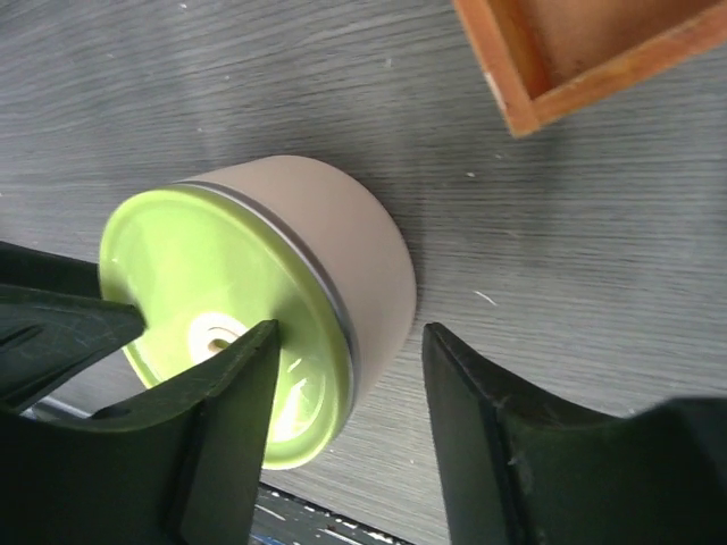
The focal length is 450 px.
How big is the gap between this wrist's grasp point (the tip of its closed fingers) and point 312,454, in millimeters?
49

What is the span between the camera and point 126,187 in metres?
0.268

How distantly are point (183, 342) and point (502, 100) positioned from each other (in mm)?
142

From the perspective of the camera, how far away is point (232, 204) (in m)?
0.138

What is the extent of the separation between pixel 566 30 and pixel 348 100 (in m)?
0.080

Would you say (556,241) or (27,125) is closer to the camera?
(556,241)

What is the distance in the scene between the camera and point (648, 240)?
146mm

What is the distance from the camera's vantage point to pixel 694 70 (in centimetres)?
12.4

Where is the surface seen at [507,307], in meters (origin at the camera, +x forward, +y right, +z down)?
(0.180, 0.060, 0.012)

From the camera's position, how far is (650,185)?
0.457 feet

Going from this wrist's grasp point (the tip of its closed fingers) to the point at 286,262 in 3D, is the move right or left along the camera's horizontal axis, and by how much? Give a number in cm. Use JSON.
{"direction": "left", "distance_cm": 1.9}

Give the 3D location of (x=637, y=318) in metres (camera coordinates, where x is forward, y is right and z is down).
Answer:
(0.157, 0.100, 0.015)

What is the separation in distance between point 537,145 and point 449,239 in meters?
0.048

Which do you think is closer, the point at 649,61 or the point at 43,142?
the point at 649,61

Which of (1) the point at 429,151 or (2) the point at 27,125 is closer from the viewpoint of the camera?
(1) the point at 429,151

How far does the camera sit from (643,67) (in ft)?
0.300

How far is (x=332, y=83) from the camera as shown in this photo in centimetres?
17.7

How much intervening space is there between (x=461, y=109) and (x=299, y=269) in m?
0.082

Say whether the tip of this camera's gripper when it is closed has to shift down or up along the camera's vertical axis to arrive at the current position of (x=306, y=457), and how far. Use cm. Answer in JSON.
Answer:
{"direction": "down", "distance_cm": 4.7}

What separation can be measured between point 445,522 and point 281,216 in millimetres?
206

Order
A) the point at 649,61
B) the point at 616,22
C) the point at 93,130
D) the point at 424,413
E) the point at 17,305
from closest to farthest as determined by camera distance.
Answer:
the point at 649,61
the point at 616,22
the point at 17,305
the point at 424,413
the point at 93,130

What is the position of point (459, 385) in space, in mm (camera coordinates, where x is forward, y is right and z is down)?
(98, 22, 24)

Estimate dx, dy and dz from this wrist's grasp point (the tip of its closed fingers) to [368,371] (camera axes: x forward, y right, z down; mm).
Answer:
(9, 6, 16)

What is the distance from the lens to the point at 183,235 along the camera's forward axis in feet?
0.486

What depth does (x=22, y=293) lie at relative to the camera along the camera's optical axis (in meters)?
0.157

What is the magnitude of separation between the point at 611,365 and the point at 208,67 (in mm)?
213

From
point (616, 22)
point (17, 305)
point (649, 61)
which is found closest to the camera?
point (649, 61)
